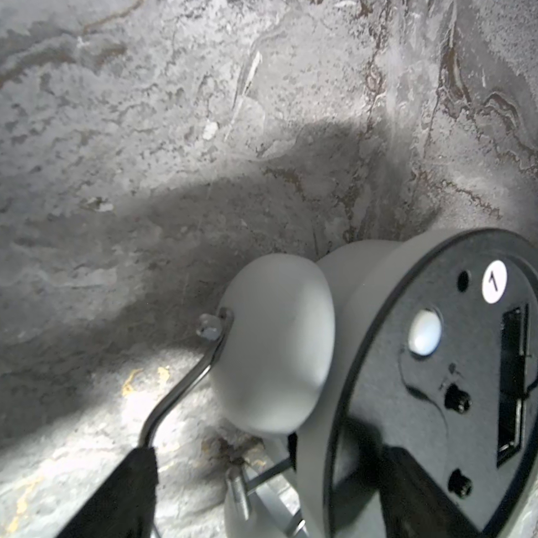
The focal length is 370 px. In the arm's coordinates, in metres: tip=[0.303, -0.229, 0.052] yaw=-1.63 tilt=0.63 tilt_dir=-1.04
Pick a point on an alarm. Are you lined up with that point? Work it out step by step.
Alarm: at (436, 386)
Where the gripper would land if lowered vertically: (209, 401)
Offset right in the picture ≈ 0.051 m
Offset up in the picture ≈ 0.013 m
Picture right, in the arm's axes = (cos(yaw), sin(yaw)) = (cos(-1.63), sin(-1.63)) = (-0.059, -0.998)
Picture up, in the arm's axes = (-sin(yaw), cos(yaw)) = (0.998, -0.059)
Move = offset right × picture right + offset up × picture up = 0.051 × (-0.059, -0.998) + 0.013 × (0.998, -0.059) = (0.010, -0.052) m
Goal = tip + move = (0.303, -0.229) + (0.010, -0.052) = (0.313, -0.281) m
Length of the move = √(0.010² + (-0.052)²) = 0.053 m
Lined up (within 0.02 m)? 0.053 ≥ 0.02, so no
